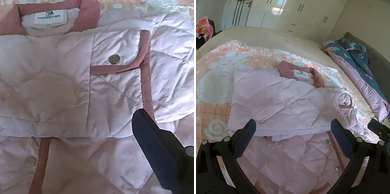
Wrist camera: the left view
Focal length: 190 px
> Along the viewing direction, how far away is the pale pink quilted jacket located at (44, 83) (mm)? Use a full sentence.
Seen from the camera, the pale pink quilted jacket located at (44, 83) lies at a depth of 237 mm.
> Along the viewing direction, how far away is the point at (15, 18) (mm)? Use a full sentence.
Seen from the camera, the point at (15, 18) lies at a depth of 372 mm.
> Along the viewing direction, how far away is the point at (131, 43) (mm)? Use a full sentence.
Seen from the camera, the point at (131, 43) lies at a depth of 239 mm.
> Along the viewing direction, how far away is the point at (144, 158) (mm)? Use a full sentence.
Seen from the camera, the point at (144, 158) lies at a depth of 214 mm.
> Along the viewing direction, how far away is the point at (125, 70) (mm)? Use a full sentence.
Seen from the camera, the point at (125, 70) lies at a depth of 226 mm.
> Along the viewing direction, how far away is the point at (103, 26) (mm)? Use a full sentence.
Seen from the camera, the point at (103, 26) lies at a depth of 348 mm.
